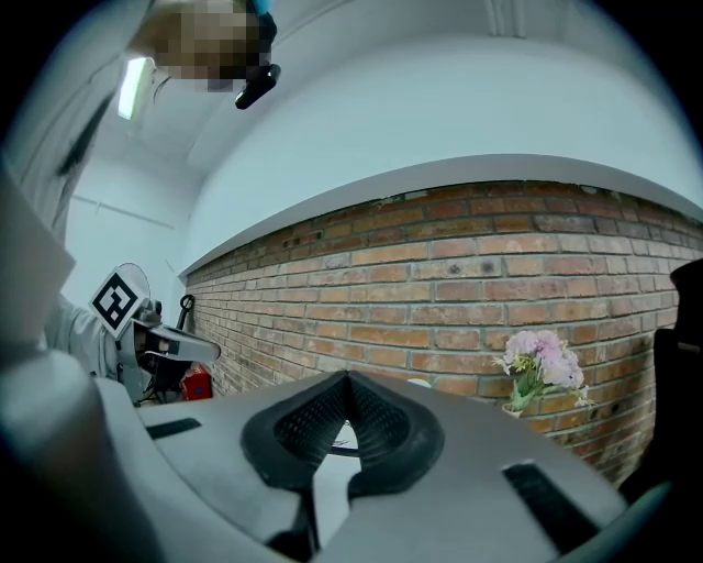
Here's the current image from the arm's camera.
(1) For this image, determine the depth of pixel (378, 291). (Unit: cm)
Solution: 46.7
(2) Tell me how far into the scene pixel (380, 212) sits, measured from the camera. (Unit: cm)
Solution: 50.2
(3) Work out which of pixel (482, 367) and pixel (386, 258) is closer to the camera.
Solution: pixel (482, 367)
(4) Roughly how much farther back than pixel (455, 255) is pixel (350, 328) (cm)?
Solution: 10.7
